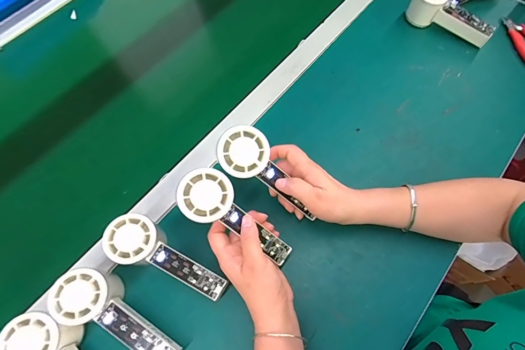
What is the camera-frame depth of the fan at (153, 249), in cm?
39.6
